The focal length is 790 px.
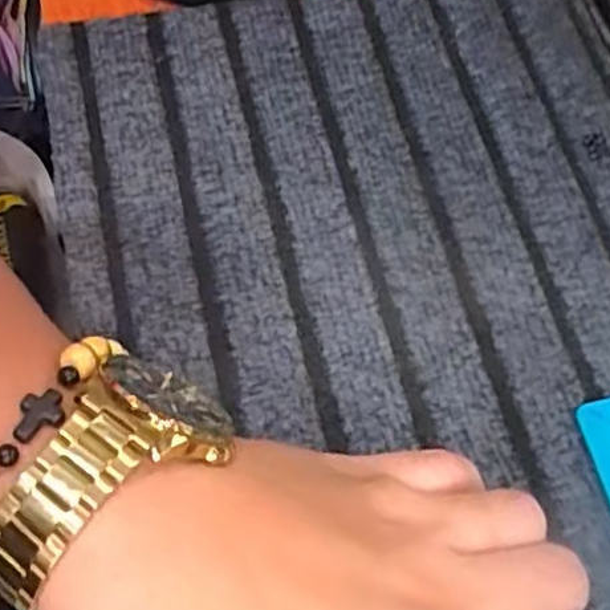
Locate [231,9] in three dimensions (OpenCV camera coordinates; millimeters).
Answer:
(-37, -148, 382)

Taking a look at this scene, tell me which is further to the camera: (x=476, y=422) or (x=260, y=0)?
(x=260, y=0)

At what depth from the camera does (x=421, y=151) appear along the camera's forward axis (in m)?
0.360

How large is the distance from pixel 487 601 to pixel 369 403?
98 millimetres

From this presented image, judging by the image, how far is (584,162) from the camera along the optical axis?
0.366m

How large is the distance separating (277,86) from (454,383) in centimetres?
16.0

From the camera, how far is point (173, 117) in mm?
355

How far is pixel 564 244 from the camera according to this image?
349mm

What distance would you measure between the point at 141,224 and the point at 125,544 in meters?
0.171

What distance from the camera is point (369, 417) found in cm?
31.2

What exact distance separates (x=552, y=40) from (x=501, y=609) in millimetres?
280

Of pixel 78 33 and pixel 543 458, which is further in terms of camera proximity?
pixel 78 33

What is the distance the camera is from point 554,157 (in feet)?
1.200

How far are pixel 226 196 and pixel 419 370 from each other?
0.364 ft

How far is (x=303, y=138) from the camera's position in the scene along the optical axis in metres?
0.357

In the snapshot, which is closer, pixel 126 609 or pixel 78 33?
pixel 126 609

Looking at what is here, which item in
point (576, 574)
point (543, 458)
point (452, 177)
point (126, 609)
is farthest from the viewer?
point (452, 177)

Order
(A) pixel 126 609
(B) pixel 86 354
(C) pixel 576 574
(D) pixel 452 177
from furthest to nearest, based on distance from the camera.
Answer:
(D) pixel 452 177, (C) pixel 576 574, (B) pixel 86 354, (A) pixel 126 609

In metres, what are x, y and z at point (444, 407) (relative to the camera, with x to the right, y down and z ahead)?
(0.054, 0.039, 0.316)

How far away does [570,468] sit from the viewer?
31.3cm

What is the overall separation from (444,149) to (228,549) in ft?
0.735

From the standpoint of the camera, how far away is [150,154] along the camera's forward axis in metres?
0.348

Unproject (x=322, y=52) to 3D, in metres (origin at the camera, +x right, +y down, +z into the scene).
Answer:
(0.009, -0.124, 0.378)
